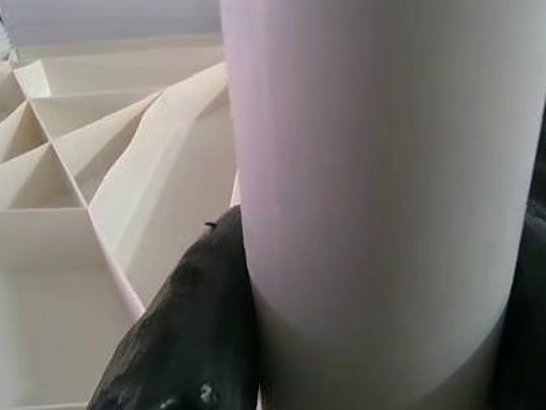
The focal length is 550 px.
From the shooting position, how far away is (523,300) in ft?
0.207

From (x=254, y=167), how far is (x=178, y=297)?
18 millimetres

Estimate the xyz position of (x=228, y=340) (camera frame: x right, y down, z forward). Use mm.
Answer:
(-5, 15, 62)

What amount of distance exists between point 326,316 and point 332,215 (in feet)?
0.041

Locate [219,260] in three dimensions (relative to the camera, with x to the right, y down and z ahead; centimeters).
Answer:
(-0.7, 0.7, 7.1)

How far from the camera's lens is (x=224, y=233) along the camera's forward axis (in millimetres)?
77

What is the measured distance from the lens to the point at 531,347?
6.1 cm

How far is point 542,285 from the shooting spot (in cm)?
6.1

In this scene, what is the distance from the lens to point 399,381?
0.063 metres

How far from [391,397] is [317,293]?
1.6cm

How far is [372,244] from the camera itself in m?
0.056

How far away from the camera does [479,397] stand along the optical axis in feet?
0.224

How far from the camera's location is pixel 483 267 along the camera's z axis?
59 millimetres

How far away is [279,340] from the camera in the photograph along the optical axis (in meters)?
0.068

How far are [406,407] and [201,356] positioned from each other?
0.026 m

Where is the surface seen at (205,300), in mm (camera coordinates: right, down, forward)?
(-8, 11, 65)

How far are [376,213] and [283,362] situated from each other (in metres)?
0.026
